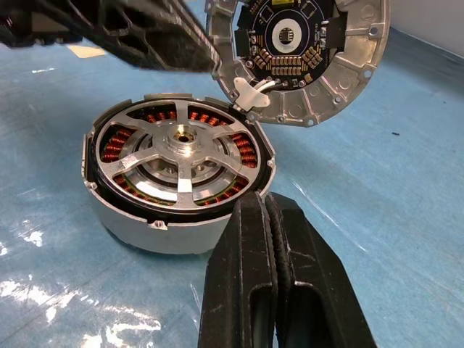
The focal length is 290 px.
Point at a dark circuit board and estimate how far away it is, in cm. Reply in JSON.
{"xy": [280, 43], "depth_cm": 14.9}
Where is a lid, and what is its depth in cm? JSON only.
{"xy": [299, 58], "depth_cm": 14.7}
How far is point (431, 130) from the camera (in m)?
0.276
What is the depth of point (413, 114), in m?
0.291
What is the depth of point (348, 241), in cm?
16.7
